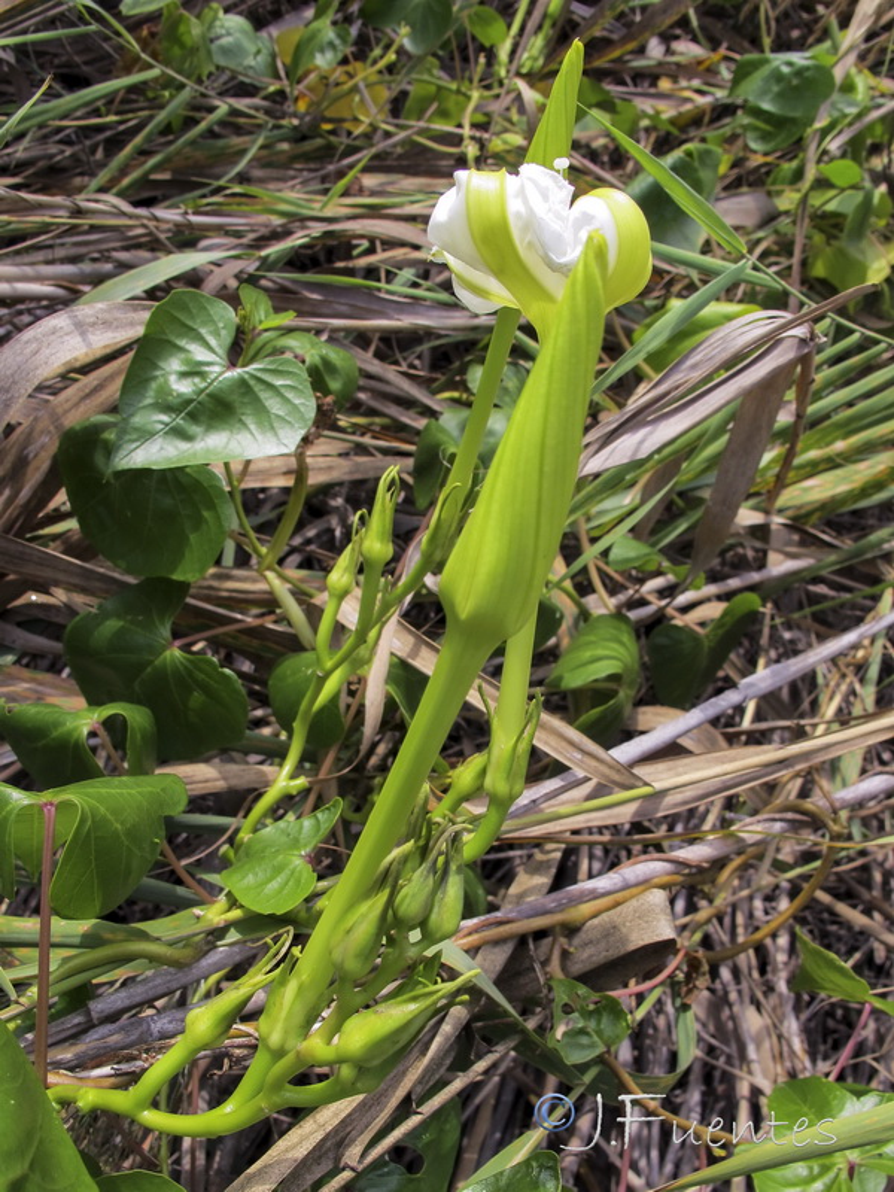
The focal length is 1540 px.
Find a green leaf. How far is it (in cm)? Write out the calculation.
Pixel: (204, 392)
Edge pixels: (124, 379), (313, 411)
Size in pixels = √((313 − 124)² + (411 − 379)²) = 192 px
Actual size ≈ 4.0 cm
Depth = focal length × actual size / size in pixels = 1540 × 4.0 / 192 = 32.1 cm
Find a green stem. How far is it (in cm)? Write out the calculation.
Pixel: (380, 830)
Edge pixels: (273, 1080), (470, 638)
Size in pixels = √((470 − 273)² + (1080 − 638)²) = 484 px
Actual size ≈ 6.7 cm
Depth = focal length × actual size / size in pixels = 1540 × 6.7 / 484 = 21.3 cm
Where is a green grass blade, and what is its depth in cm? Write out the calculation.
Pixel: (675, 188)
Edge pixels: (587, 108), (745, 252)
Size in pixels = √((745 − 587)² + (252 − 108)²) = 214 px
Actual size ≈ 4.5 cm
Depth = focal length × actual size / size in pixels = 1540 × 4.5 / 214 = 32.4 cm
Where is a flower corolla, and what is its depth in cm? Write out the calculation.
Pixel: (535, 239)
Edge pixels: (428, 230), (648, 248)
Size in pixels = √((648 − 428)² + (248 − 230)²) = 221 px
Actual size ≈ 3.0 cm
Depth = focal length × actual size / size in pixels = 1540 × 3.0 / 221 = 20.9 cm
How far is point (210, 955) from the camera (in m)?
0.288
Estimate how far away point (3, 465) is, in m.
0.349
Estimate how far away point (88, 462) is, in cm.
32.9
